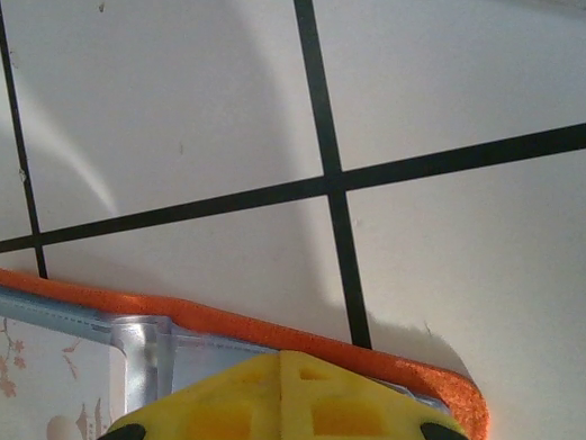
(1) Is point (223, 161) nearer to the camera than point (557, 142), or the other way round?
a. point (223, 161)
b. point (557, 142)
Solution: b.
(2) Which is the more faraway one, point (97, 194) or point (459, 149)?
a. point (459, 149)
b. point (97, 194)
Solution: b.
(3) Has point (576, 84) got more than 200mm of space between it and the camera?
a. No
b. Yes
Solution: a.
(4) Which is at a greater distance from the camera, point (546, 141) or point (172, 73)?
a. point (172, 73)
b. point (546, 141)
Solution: a.
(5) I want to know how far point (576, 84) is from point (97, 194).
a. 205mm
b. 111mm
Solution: b.
